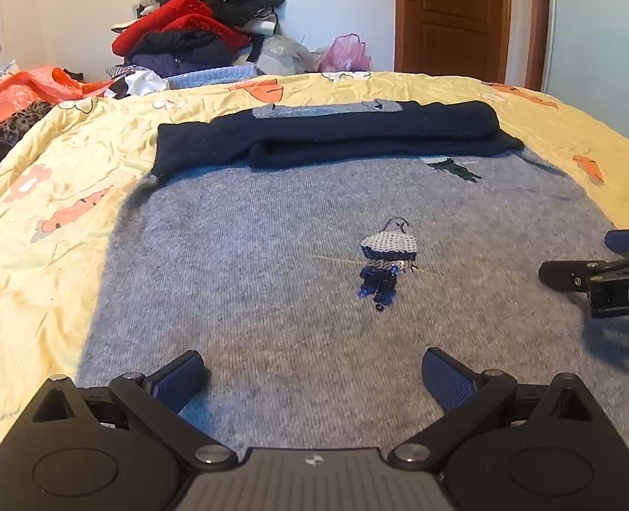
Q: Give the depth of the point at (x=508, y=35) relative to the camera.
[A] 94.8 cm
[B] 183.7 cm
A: B
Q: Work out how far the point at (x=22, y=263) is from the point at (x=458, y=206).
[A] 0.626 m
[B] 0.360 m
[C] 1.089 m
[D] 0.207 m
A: B
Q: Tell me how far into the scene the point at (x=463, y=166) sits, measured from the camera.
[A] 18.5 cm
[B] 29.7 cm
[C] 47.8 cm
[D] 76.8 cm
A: B
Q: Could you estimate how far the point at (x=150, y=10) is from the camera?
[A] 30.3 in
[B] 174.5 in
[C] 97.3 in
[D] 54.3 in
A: D
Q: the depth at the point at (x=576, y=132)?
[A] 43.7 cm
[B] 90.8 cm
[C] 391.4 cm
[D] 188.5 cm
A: A
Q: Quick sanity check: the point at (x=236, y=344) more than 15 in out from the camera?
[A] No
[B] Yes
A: A
